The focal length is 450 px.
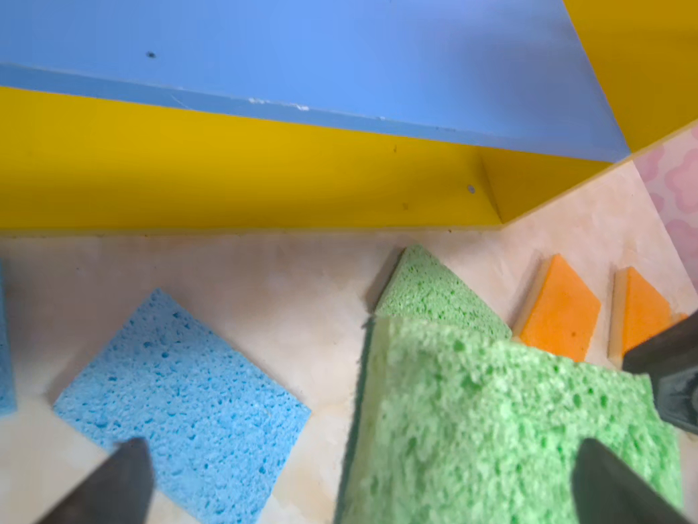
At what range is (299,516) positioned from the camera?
28.6 cm

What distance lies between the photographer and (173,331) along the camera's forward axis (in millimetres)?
268

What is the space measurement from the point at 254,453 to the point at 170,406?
0.053 meters

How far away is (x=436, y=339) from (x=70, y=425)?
20.3 cm

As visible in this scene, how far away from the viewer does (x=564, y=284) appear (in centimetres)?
44.5

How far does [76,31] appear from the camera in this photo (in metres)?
0.155

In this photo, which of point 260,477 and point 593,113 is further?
point 593,113

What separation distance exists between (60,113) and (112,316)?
4.78 inches

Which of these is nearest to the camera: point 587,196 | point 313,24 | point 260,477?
point 313,24

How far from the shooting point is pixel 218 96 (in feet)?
0.579

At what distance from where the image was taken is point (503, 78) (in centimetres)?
28.2

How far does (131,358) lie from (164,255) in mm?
64

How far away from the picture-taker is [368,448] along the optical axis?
10.9 cm

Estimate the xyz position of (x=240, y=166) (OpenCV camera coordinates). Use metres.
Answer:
(-0.078, -0.065, 0.321)

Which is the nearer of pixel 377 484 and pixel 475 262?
pixel 377 484

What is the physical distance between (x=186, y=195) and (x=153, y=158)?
3.1 centimetres

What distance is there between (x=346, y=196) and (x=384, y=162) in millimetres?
57

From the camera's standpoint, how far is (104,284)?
0.886 feet

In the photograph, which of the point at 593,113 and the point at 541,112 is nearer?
the point at 541,112

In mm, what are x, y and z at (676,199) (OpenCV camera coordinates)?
(499, -90, 666)

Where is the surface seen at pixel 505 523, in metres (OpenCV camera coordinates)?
(0.039, 0.060, 0.119)

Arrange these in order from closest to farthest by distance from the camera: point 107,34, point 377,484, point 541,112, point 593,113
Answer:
1. point 377,484
2. point 107,34
3. point 541,112
4. point 593,113

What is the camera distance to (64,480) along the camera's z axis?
9.39 inches
